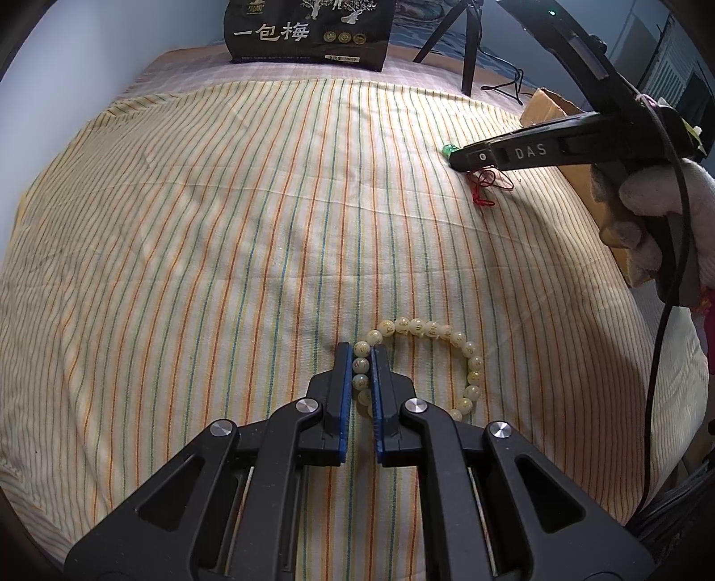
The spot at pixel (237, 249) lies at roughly 5 inches from the camera.
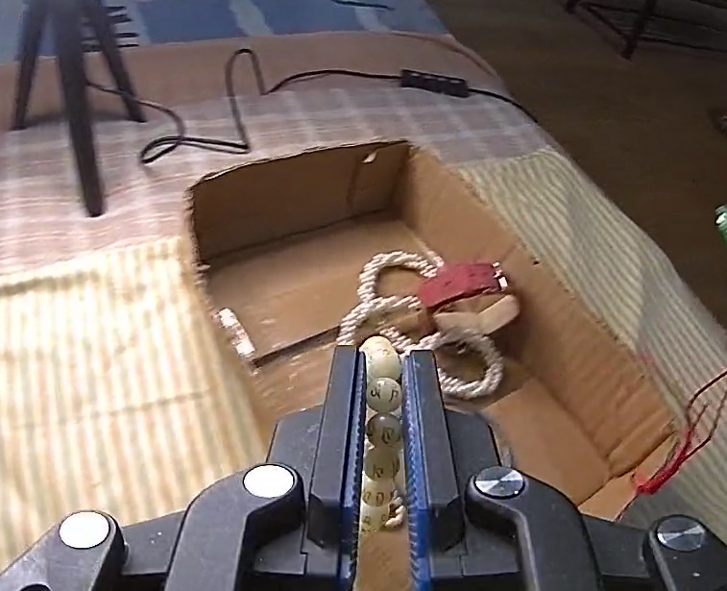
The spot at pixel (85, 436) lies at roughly 11 inches from the camera.
